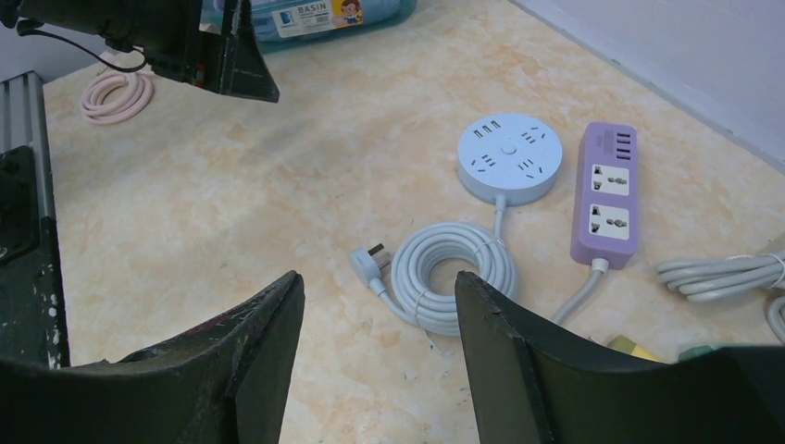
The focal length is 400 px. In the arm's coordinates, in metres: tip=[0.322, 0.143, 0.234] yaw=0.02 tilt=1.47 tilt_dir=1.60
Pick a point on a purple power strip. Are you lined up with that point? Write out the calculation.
Purple power strip: pixel (606, 187)
Going straight down, the gripper lands at: (411, 399)
Error right in the picture: about 0.196 m
Error up in the picture: about 0.178 m
Picture right, in the arm's axes = (cos(yaw), sin(yaw)) = (cos(0.02), sin(0.02)) = (1.000, 0.020)
Picture up, in the arm's axes = (-sin(yaw), cos(yaw)) = (-0.020, 1.000)
Move = error right * picture right + error up * picture up = 0.196 * (1.000, 0.020) + 0.178 * (-0.020, 1.000) = (0.192, 0.182) m
New position = tip + move = (0.322, 0.143) + (0.192, 0.182) = (0.514, 0.325) m
Distance to move = sqrt(0.192^2 + 0.182^2) = 0.265 m
Lined up (within 0.02 m)? 0.265 >= 0.02, so no
